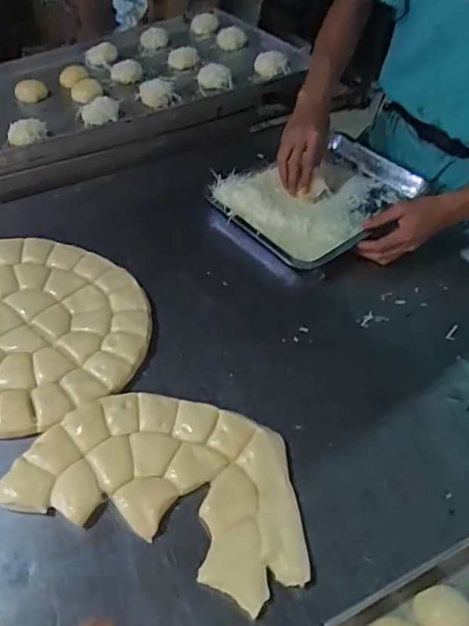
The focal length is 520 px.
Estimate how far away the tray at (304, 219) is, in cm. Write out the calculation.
Edges: (207, 198), (427, 185)
True size ≈ 38.0 cm
Apparent size = sqrt((427 - 207)^2 + (198 - 185)^2) = 220 px
Depth = focal length * true size / apparent size = 520 * 38.0 / 220 = 89.8 cm
